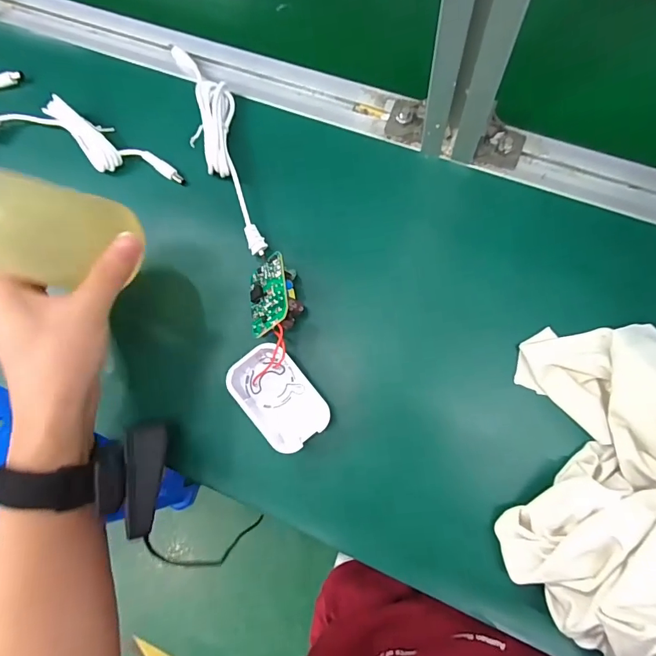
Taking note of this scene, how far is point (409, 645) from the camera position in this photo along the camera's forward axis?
1.080 ft

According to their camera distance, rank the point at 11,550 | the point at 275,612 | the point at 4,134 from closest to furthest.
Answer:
the point at 11,550, the point at 4,134, the point at 275,612

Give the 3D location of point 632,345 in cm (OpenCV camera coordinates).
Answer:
(19.9, 1.1, 28.9)

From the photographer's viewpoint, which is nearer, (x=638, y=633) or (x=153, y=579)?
(x=638, y=633)

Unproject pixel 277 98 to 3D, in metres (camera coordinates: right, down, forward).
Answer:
(-0.042, -0.192, 0.371)

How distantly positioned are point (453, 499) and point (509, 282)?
17.3cm

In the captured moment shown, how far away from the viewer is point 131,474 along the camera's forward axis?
0.918ft

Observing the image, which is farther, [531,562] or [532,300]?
[532,300]

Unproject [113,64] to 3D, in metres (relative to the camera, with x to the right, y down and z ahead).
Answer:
(-0.192, -0.236, 0.396)

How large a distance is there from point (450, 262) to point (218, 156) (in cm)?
20.1

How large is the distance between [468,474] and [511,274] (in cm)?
15.8

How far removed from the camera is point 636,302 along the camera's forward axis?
0.327m

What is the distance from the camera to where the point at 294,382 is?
0.325 m

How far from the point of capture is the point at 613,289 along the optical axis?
0.330m

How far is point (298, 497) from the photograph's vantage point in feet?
1.065

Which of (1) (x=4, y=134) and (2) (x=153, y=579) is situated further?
(2) (x=153, y=579)

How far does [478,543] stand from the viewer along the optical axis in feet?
1.061

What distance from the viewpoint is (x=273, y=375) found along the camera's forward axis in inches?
12.82

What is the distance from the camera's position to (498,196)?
0.337 m

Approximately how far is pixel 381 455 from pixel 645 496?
17.0cm

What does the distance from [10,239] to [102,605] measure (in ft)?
0.771

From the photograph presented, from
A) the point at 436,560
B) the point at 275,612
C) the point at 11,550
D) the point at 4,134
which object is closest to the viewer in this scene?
the point at 11,550
